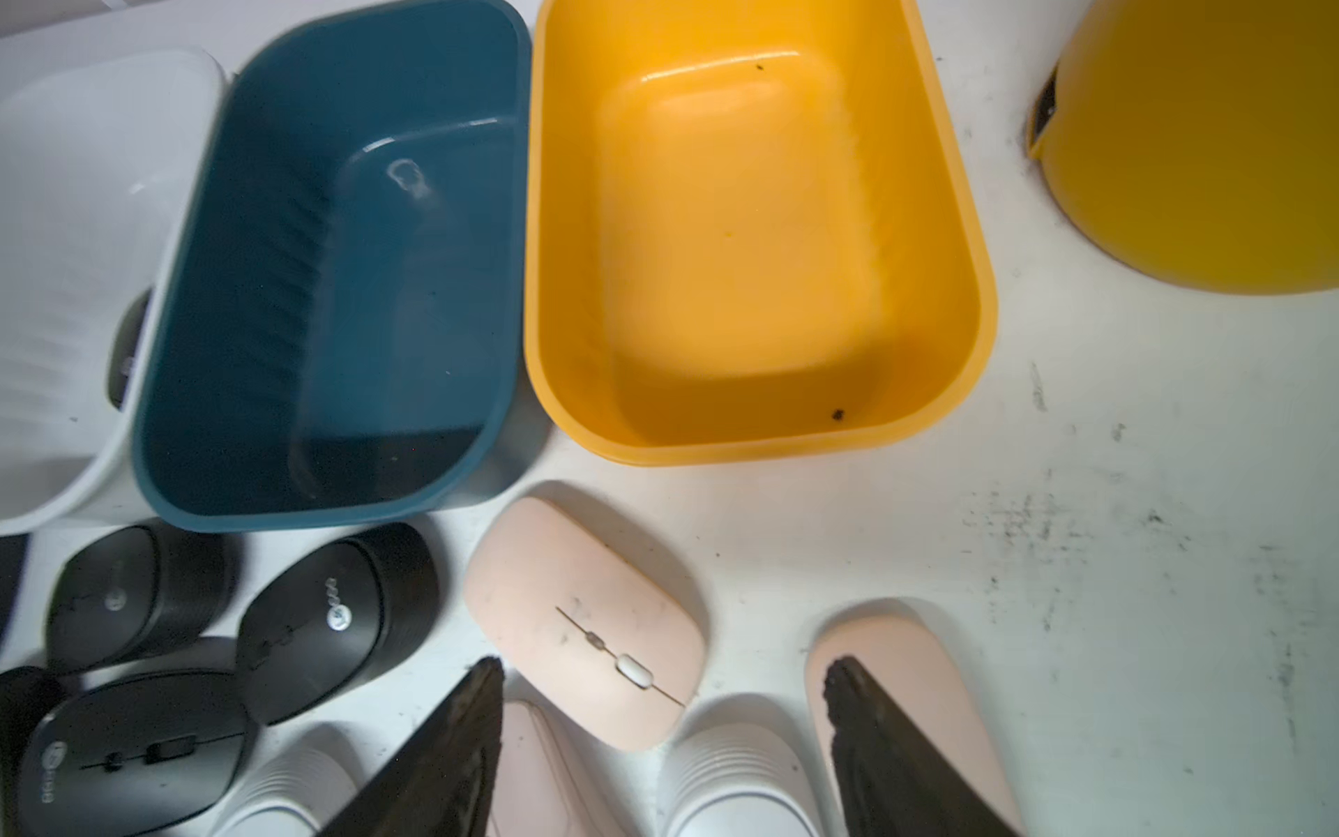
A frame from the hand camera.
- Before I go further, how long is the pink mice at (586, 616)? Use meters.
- 0.106 m
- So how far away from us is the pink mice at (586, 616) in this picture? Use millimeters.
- 184 mm
